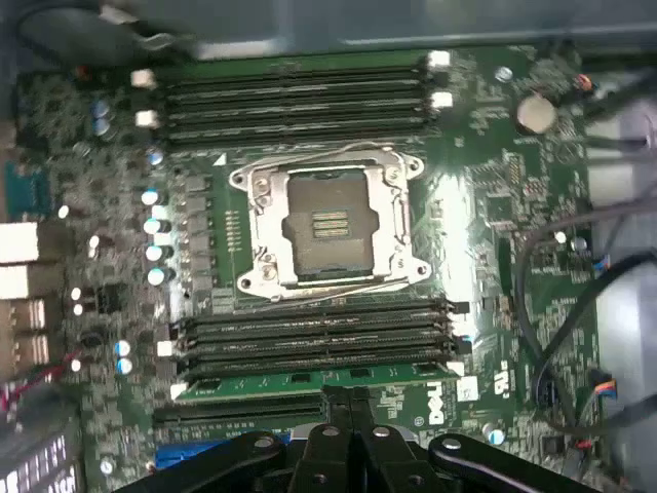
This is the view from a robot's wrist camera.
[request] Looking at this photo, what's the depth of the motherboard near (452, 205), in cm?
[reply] About 21.8cm
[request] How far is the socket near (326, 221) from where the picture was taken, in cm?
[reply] About 21.4cm
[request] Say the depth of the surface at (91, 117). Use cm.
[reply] About 21.5cm
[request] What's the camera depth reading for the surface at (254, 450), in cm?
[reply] About 9.5cm
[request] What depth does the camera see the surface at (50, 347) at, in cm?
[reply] About 20.3cm
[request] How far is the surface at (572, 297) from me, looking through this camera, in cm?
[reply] About 21.8cm
